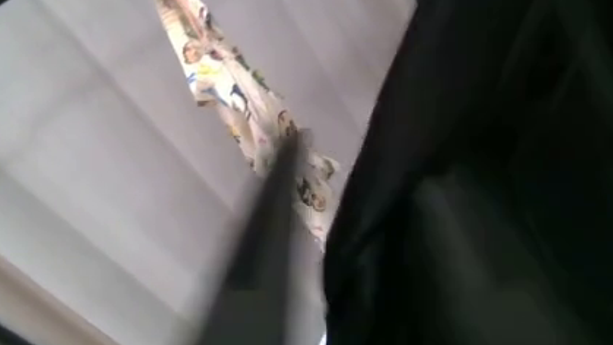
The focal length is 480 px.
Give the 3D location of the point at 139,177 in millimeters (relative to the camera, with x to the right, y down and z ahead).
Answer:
(-344, 11, 983)

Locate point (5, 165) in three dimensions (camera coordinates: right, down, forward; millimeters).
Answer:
(-541, -12, 853)

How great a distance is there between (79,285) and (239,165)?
0.416m

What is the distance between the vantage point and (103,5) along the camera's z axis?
837 mm

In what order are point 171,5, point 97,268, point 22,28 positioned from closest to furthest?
point 171,5
point 22,28
point 97,268

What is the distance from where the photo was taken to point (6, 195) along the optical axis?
87.2cm

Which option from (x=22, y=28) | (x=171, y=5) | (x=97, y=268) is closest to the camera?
(x=171, y=5)

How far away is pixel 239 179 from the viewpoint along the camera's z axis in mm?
1103

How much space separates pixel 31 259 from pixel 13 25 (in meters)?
0.446

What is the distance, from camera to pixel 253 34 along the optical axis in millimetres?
978

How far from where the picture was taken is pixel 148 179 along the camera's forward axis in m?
0.993

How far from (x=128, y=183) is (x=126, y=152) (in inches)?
2.59

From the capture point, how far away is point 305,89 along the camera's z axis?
1.084 metres

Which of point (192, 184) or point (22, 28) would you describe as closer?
point (22, 28)

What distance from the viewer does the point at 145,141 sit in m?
0.963

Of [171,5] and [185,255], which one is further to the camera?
[185,255]

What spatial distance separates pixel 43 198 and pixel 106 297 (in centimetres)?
26.8

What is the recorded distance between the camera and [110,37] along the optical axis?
2.832ft

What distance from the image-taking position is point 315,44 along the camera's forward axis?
1052 millimetres

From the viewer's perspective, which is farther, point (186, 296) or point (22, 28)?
point (186, 296)

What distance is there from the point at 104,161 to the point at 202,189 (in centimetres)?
21.7

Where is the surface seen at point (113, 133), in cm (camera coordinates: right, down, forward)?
(-37.6, -7.5, 92.6)

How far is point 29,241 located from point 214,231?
0.372 meters
